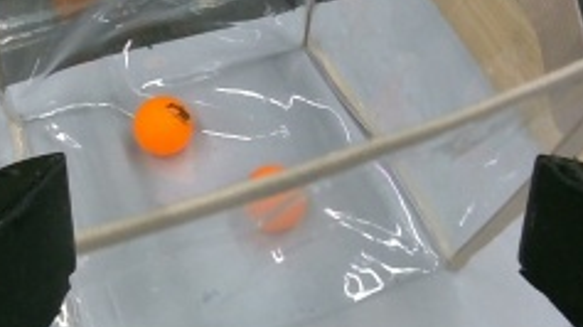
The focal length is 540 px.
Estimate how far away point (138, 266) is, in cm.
33.7
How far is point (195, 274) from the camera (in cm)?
33.6
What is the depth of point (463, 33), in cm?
45.4
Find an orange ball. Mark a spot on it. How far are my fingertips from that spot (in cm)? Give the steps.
Where the fingertips would meet: at (294, 188), depth ≈ 11.2 cm
Orange ball: at (163, 121), depth ≈ 36.2 cm
Ahead = object depth − fingertip depth = 36.2 − 11.2 = 25.0 cm
Right of the fingertips ≈ -6.8 cm
Down from the fingertips ≈ -2.6 cm
Total distance = √(ahead² + right² + down²) = √(25.0² + (-6.8)² + (-2.6)²) = 26.0 cm
